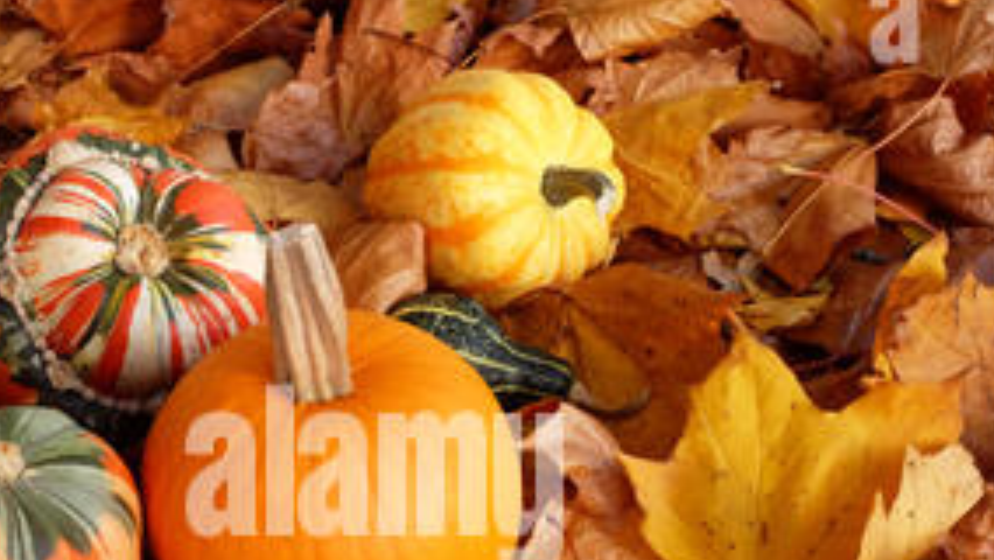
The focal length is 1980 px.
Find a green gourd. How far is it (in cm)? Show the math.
Pixel: (498, 351)
Endpoints: (407, 299), (628, 414)
Apparent span = sqrt((628 - 407)^2 + (414 - 299)^2) = 249 px
Actual span: about 11.0 cm
Depth = focal length * actual span / apparent span = 1980 * 11.0 / 249 = 87.5 cm
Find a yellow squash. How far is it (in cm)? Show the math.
Pixel: (502, 183)
Endpoints: (386, 131), (614, 243)
Apparent span = sqrt((614 - 386)^2 + (243 - 131)^2) = 254 px
Actual span: about 11.7 cm
Depth = focal length * actual span / apparent span = 1980 * 11.7 / 254 = 91.2 cm
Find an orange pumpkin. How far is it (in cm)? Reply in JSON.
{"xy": [330, 484], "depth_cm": 74.8}
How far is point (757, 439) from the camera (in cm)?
78.8
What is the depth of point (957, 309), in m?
0.836
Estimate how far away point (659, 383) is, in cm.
89.1
